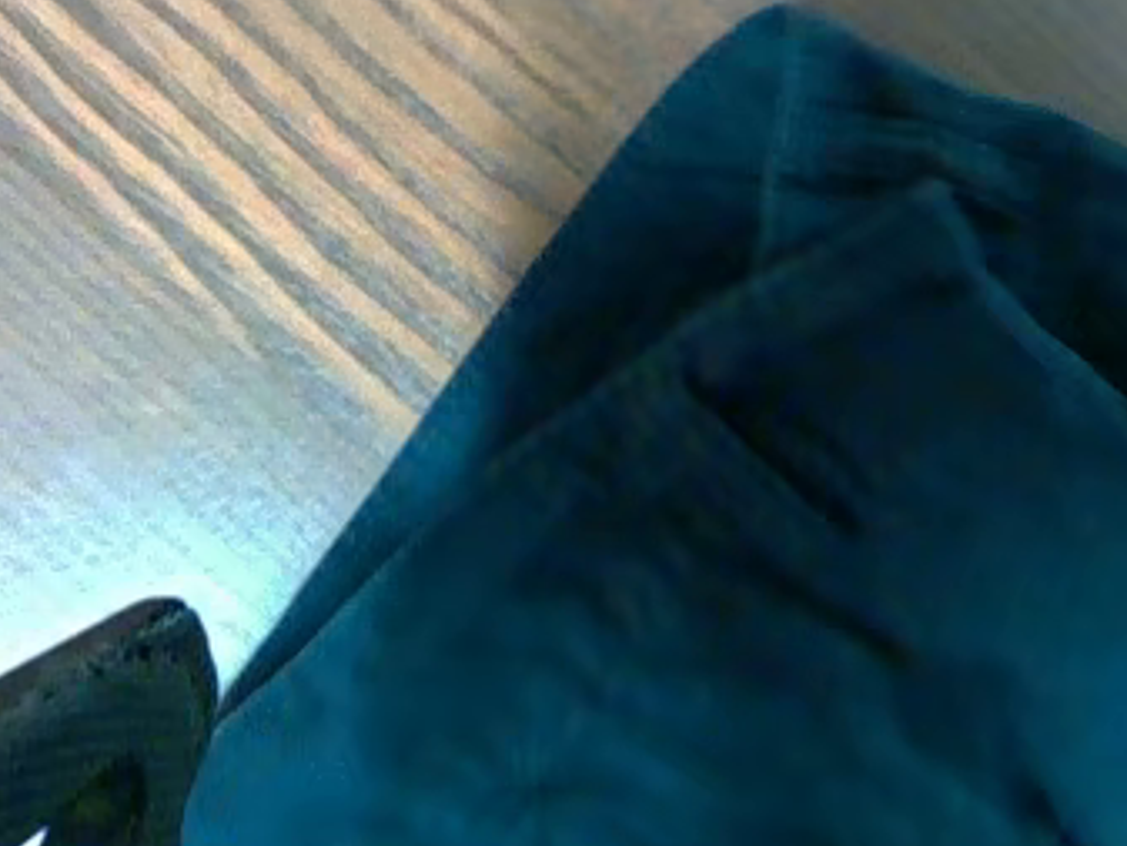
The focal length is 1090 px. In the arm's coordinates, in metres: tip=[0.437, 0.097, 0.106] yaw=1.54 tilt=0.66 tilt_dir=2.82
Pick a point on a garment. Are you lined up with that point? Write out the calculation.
Garment: at (924, 402)
Going straight down, the gripper lands at: (592, 547)
Gap right in the picture ≈ 0.066 m
Gap up in the picture ≈ 0.028 m
Picture right, in the arm's axes = (cos(yaw), sin(yaw)) = (cos(1.54), sin(1.54)) = (0.031, 1.000)
Picture up, in the arm's axes = (-sin(yaw), cos(yaw)) = (-1.000, 0.031)
Move = gap right * picture right + gap up * picture up = 0.066 * (0.031, 1.000) + 0.028 * (-1.000, 0.031) = (-0.026, 0.067) m
Goal = tip + move = (0.437, 0.097) + (-0.026, 0.067) = (0.411, 0.164) m
Length of the move = sqrt((-0.026)^2 + 0.067^2) = 0.072 m
Lined up (within 0.02 m)? 0.072 >= 0.02, so no
